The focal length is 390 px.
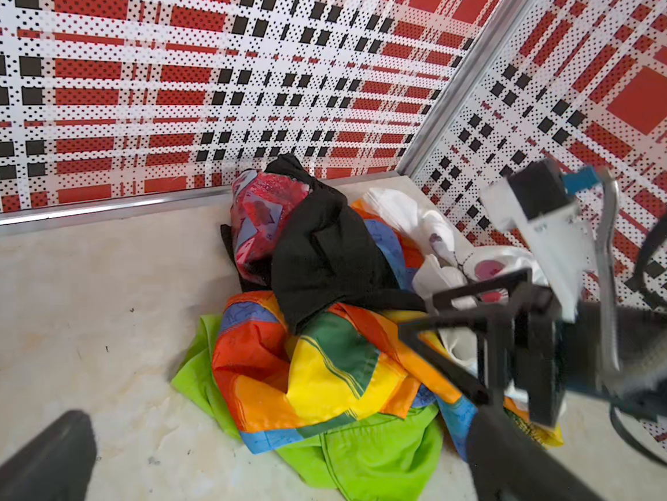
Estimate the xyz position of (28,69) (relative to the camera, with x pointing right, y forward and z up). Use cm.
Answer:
(-31.2, 34.4, 17.2)

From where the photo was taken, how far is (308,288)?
40.3 cm

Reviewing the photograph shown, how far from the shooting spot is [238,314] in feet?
1.26

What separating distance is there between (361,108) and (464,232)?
1.137 feet

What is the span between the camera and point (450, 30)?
68.8cm

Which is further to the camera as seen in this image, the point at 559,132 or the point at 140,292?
the point at 559,132

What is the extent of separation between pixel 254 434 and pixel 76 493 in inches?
11.87

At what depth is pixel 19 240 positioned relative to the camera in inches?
15.83

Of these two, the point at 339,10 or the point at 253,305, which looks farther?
the point at 339,10

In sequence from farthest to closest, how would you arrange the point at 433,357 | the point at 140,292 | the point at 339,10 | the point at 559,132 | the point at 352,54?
1. the point at 559,132
2. the point at 352,54
3. the point at 339,10
4. the point at 140,292
5. the point at 433,357

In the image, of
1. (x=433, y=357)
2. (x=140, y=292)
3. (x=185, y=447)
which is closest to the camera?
(x=433, y=357)

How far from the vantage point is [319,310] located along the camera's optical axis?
376 mm

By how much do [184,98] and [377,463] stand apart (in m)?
0.45

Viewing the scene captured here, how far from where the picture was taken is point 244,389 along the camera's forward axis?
1.164 feet

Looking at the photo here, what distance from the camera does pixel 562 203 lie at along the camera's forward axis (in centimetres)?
25.6

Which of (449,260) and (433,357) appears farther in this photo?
(449,260)

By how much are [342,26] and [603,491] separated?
2.248 ft

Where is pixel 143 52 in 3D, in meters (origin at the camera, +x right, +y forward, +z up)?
(-0.218, 0.404, 0.212)

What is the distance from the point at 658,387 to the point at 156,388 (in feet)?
1.25

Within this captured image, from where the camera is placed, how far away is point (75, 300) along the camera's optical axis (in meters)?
0.39

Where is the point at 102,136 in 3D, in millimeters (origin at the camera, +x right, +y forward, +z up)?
(-296, 452, 136)

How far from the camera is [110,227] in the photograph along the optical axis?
466 millimetres
